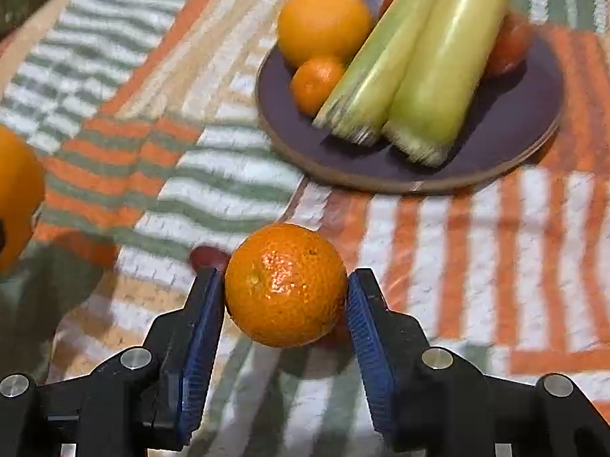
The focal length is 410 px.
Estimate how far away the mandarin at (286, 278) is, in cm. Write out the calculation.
Real span ≈ 3.6 cm
Opposite edges: (286, 223), (286, 347)
Apparent span = 347 − 223 = 124 px
Depth = focal length × real span / apparent span = 410 × 3.6 / 124 = 11.9 cm
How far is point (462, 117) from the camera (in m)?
0.180
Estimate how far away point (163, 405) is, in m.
0.067
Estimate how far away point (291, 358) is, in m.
0.153
